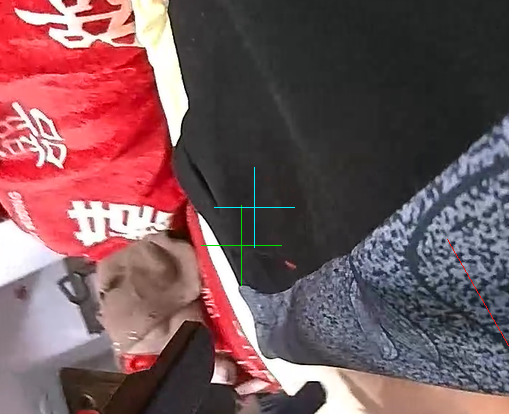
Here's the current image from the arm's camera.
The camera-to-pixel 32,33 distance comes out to 458 mm.
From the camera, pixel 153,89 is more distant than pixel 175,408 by 490 mm.
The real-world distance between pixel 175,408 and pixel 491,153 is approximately 85 mm.
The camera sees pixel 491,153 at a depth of 58 mm.
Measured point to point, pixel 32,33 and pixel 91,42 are 78 mm apart.
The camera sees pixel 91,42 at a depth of 481 mm.
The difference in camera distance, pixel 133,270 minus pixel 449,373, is 1222 mm.
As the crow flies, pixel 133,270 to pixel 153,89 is 850 mm.
